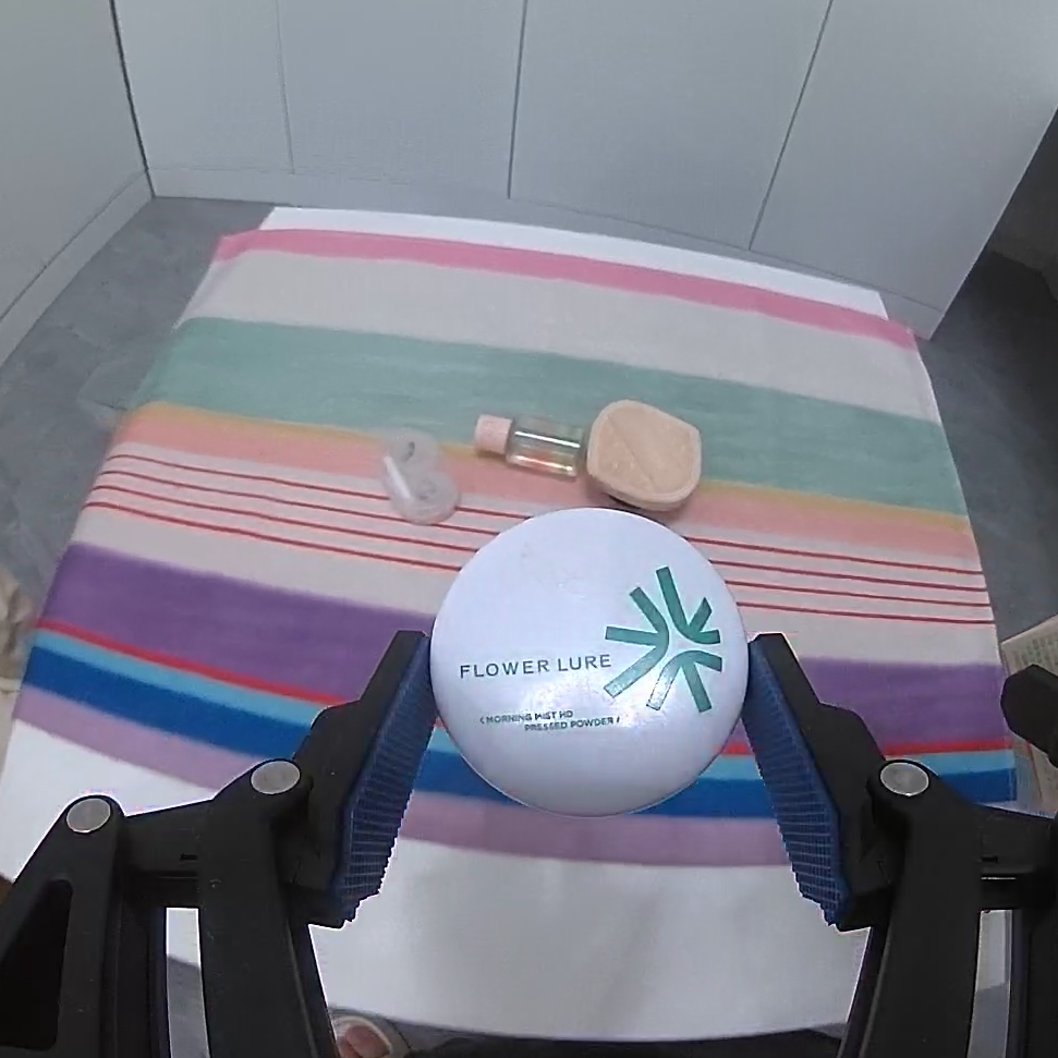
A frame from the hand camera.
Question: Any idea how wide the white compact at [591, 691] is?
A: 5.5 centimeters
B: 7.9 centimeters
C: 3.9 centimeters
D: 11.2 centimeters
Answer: A: 5.5 centimeters

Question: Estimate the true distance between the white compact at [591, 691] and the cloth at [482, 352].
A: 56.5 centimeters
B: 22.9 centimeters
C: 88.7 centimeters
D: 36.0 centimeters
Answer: D: 36.0 centimeters

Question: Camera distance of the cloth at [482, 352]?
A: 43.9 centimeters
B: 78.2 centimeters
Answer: A: 43.9 centimeters

